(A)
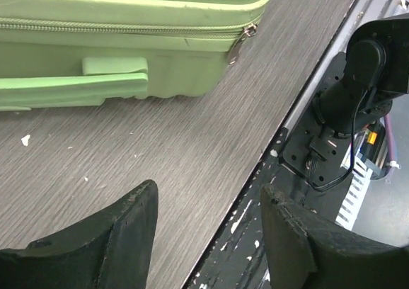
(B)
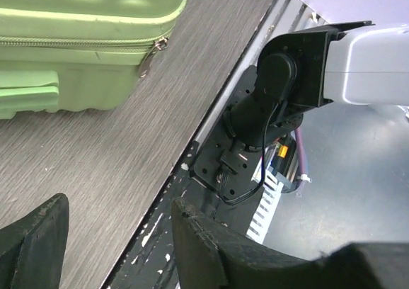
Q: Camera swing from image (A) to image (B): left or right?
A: right
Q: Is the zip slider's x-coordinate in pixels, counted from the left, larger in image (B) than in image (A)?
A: no
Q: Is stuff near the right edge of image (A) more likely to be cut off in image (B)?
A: no
